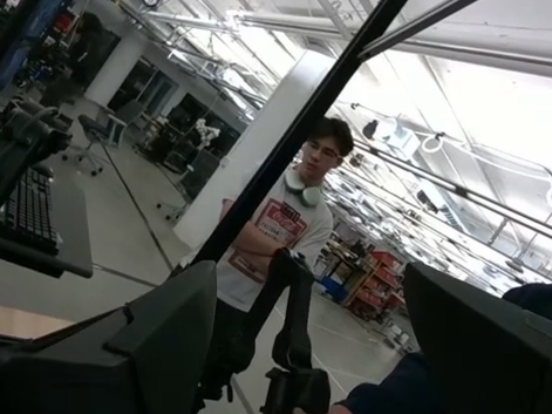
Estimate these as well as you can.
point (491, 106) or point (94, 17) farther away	Point (94, 17).
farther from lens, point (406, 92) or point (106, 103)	Point (106, 103).
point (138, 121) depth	5.27 m.
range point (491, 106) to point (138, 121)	4.30 m.
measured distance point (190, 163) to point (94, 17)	2.25 m.
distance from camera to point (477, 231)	5.07 m.
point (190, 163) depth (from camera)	5.34 m.
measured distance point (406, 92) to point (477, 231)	2.18 m.
